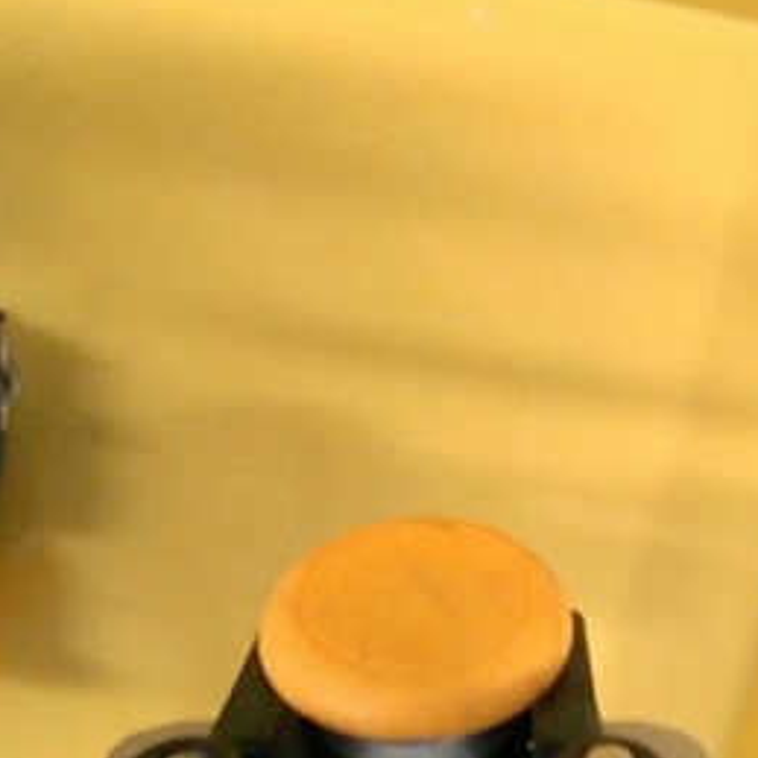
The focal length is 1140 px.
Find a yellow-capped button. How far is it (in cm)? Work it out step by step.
Pixel: (422, 627)
Opposite edges: (261, 630), (572, 630)
Apparent size = 572 - 261 = 311 px
True size ~ 3.7 cm
Distance from the camera = focal length * true size / apparent size = 1140 * 3.7 / 311 = 13.6 cm
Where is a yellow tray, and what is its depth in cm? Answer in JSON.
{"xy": [624, 200], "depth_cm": 20.7}
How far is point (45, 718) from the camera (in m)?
0.247
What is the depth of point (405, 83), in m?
0.201
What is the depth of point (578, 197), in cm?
20.7
